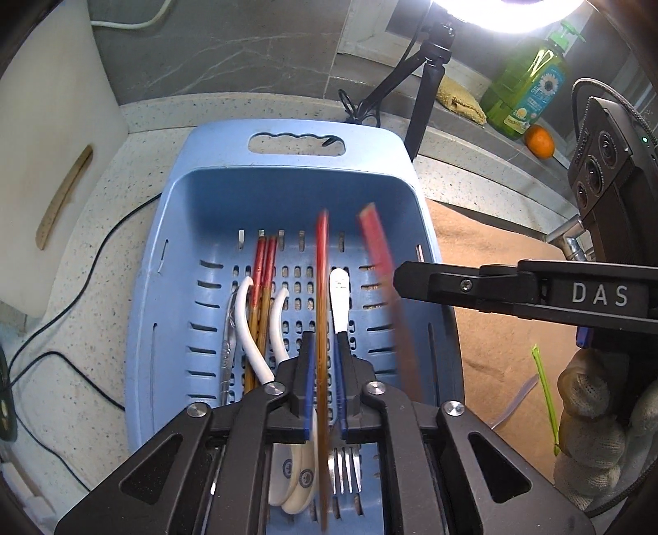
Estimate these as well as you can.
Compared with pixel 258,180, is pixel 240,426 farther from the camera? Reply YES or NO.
NO.

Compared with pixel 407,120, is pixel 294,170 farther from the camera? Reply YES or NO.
NO.

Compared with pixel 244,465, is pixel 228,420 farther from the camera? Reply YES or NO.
YES.

